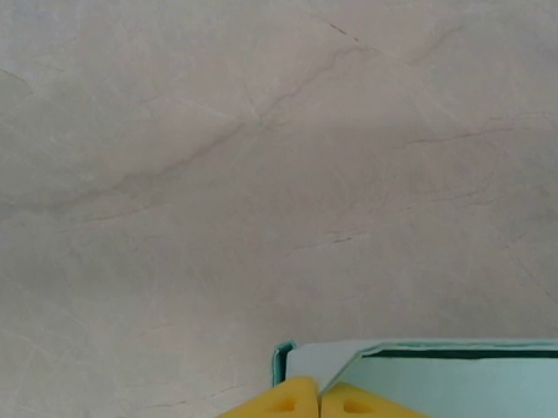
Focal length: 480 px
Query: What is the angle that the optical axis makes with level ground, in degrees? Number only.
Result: 75
